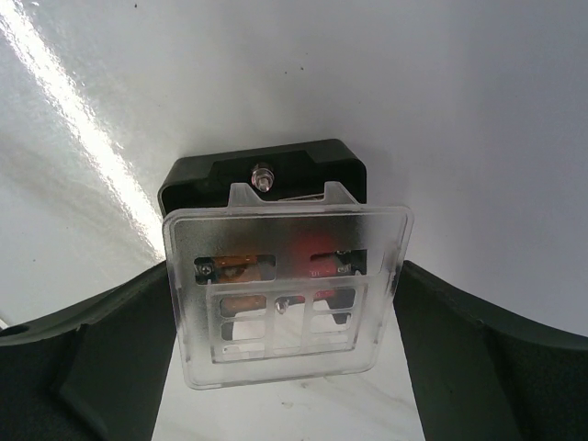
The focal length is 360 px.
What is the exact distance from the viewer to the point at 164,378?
122 mm

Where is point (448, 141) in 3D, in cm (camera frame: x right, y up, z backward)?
(7.7, 4.1, -18.3)

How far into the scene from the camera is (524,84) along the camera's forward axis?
174 millimetres

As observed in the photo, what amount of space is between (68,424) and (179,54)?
0.445 feet

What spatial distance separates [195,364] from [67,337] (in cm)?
6.8

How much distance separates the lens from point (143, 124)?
0.528ft

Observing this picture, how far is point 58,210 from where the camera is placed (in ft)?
0.571

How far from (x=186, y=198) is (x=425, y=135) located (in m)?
0.120

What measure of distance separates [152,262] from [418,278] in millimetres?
140

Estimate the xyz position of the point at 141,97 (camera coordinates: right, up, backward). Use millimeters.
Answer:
(-68, 54, -156)

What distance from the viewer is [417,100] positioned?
171 millimetres

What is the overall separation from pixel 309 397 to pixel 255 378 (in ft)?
0.473

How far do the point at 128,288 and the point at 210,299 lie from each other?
1.07 inches

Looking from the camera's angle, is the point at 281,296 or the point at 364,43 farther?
the point at 364,43

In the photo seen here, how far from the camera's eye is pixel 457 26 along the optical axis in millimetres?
158

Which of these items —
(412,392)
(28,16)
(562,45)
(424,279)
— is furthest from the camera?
(412,392)

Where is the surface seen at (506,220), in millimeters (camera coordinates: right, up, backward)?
(124, 1, -211)

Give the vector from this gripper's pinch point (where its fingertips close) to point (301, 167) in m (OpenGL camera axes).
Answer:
(0.008, 0.041, -0.002)

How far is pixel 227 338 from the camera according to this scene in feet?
0.426

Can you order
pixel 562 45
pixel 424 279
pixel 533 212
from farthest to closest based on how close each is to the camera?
1. pixel 533 212
2. pixel 562 45
3. pixel 424 279

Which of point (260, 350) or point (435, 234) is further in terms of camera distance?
point (435, 234)

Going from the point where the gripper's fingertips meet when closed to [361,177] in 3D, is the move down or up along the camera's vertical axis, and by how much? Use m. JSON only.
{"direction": "up", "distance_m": 0.037}

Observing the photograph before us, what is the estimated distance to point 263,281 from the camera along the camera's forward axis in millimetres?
122

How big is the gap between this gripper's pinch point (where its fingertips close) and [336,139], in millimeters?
69

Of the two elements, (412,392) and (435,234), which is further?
(412,392)

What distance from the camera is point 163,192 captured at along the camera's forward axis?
0.463 feet

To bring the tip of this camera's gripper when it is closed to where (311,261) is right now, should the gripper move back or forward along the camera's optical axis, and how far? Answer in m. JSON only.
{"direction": "back", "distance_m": 0.027}
